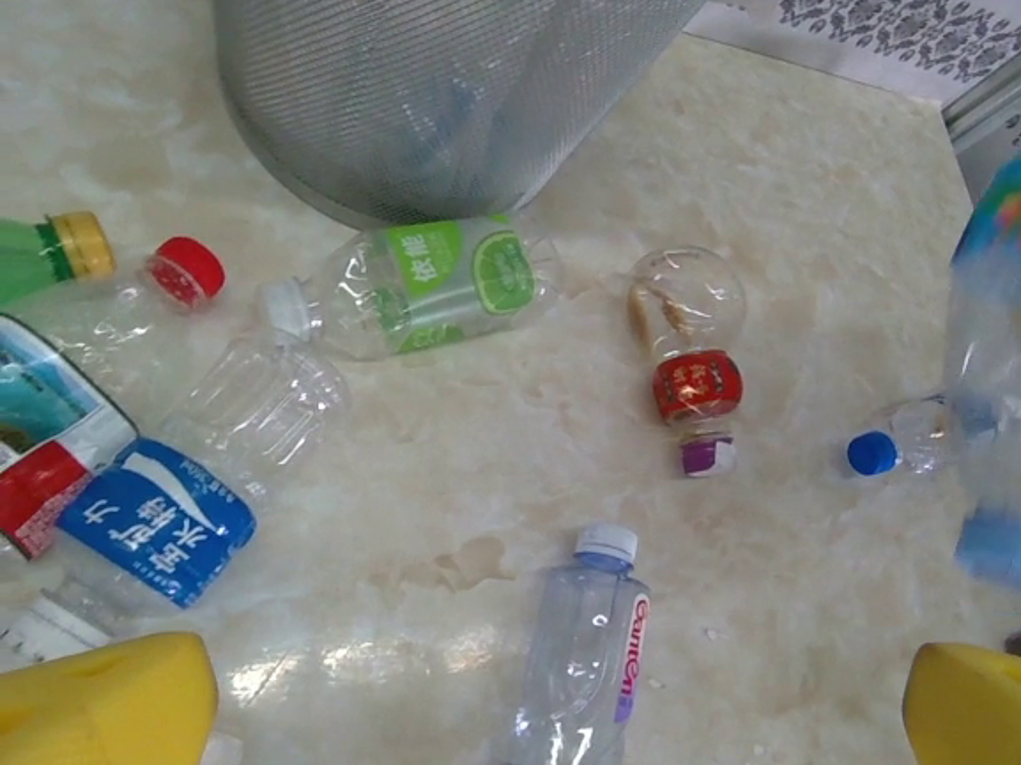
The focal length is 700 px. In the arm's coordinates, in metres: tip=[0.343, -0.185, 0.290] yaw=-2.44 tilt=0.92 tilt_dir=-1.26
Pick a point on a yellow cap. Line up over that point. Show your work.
Yellow cap: at (84, 247)
Where the gripper would land: (288, 683)
Error right in the image ≈ -0.116 m
Error up in the image ≈ 0.175 m
Image right, in the arm's axes = (cos(yaw), sin(yaw)) = (cos(-2.44), sin(-2.44)) = (-0.764, -0.645)
Image up, in the arm's axes = (-sin(yaw), cos(yaw)) = (0.645, -0.764)
Move = error right * image right + error up * image up = -0.116 * (-0.764, -0.645) + 0.175 * (0.645, -0.764) = (0.201, -0.059) m
Goal = tip + move = (0.343, -0.185) + (0.201, -0.059) = (0.544, -0.244) m
Distance to move = sqrt(0.201^2 + (-0.059)^2) = 0.209 m
Lined up already (within 0.02 m)? 0.209 >= 0.02, so no
